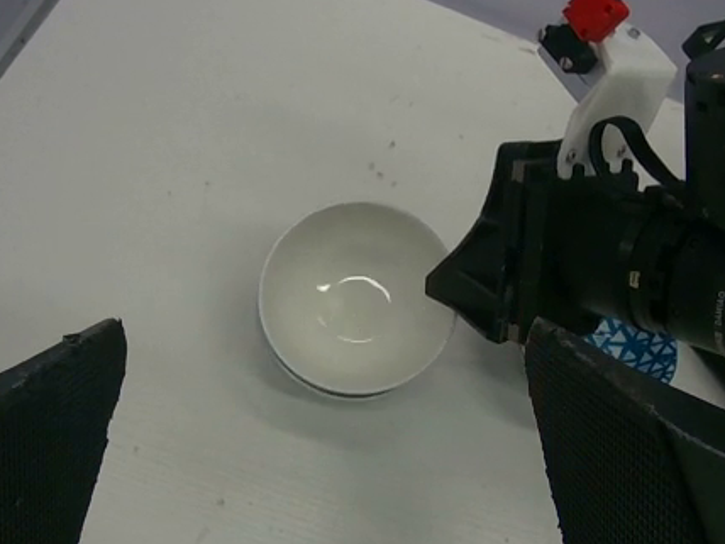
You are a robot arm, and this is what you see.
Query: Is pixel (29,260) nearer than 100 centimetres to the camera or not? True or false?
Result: true
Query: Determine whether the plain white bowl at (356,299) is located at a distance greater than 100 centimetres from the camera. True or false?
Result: false
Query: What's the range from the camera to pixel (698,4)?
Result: 63.8 centimetres
